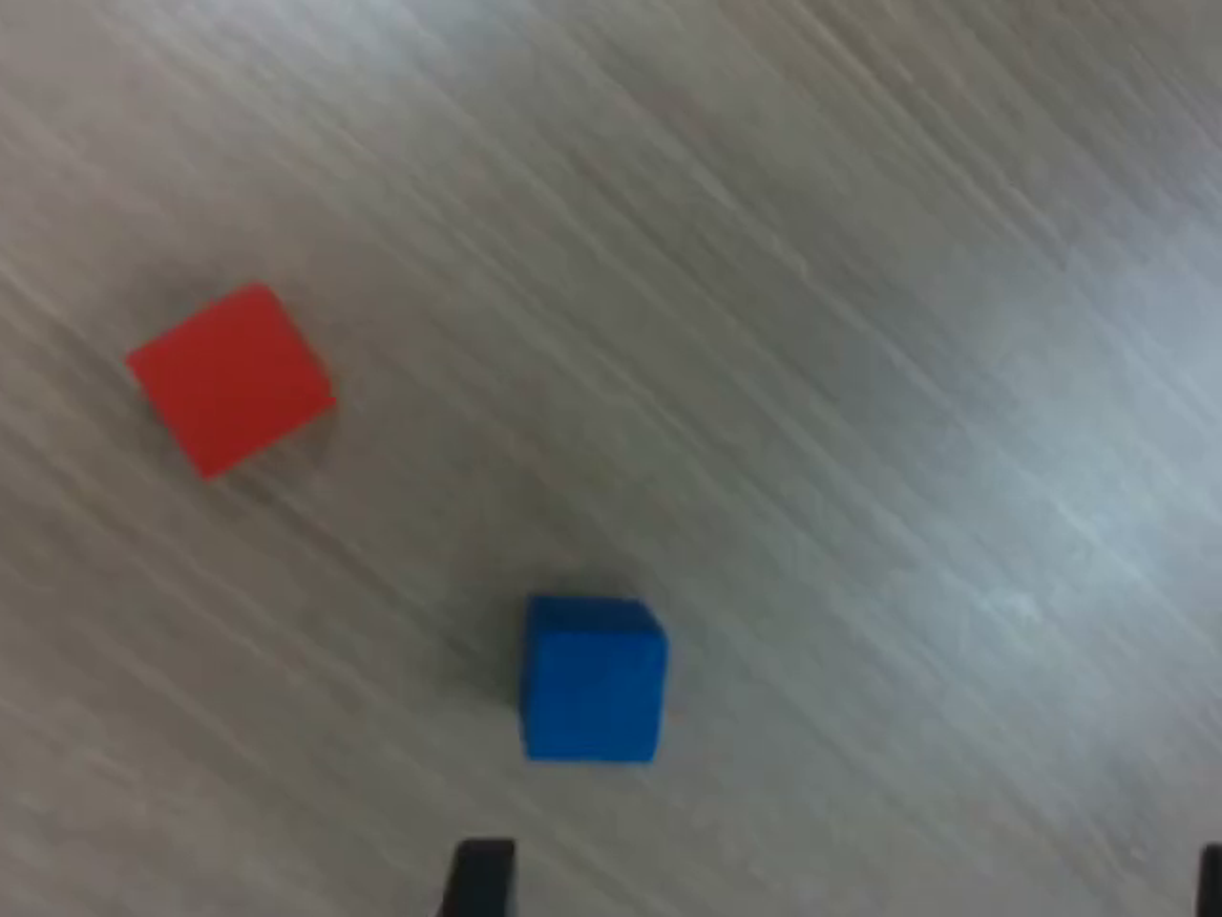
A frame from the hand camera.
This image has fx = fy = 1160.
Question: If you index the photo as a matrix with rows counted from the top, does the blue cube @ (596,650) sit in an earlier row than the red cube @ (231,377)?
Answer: no

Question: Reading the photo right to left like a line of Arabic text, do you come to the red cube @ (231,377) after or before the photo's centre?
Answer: after

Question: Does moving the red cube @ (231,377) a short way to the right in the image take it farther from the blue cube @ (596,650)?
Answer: no

